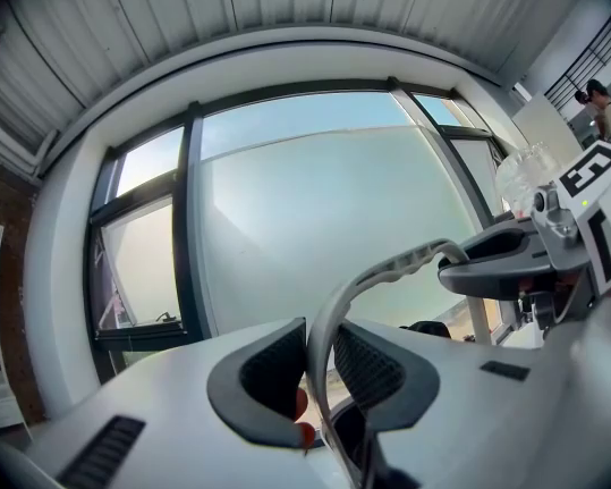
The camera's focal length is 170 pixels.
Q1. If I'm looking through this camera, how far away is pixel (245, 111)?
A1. approx. 100.3cm

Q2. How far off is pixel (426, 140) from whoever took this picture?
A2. approx. 95.2cm

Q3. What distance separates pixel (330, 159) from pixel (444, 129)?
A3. approx. 95.6cm

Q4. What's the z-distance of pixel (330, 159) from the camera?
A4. approx. 89.2cm

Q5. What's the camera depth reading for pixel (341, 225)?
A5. approx. 80.9cm

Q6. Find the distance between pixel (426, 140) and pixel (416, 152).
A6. approx. 20.8cm

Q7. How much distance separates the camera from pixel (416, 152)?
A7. approx. 92.1cm

